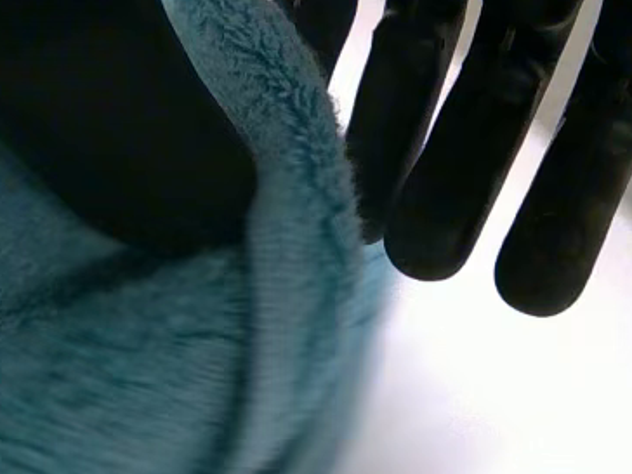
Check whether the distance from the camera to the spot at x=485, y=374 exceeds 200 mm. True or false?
True
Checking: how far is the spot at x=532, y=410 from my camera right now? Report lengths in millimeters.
407
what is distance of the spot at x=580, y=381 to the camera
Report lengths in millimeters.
433
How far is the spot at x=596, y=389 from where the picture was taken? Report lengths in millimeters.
432
